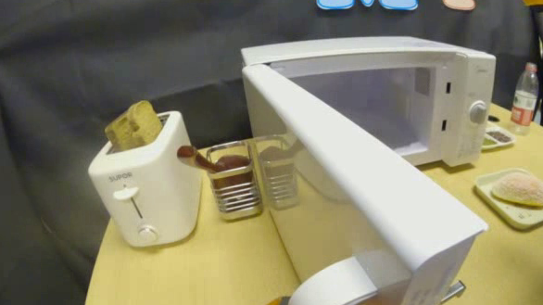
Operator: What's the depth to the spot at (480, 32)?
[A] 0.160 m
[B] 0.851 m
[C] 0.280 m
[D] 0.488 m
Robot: B
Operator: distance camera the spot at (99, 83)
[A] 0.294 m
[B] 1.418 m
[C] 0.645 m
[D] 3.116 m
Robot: C
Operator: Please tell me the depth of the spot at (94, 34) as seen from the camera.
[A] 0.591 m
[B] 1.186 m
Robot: A
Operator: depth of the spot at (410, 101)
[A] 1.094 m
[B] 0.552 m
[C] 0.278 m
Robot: B
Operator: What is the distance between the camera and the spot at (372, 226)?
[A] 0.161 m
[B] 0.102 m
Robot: B
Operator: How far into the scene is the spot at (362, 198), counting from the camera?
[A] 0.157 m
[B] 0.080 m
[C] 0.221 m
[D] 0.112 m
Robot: D
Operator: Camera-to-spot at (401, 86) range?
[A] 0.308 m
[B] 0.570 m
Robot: B
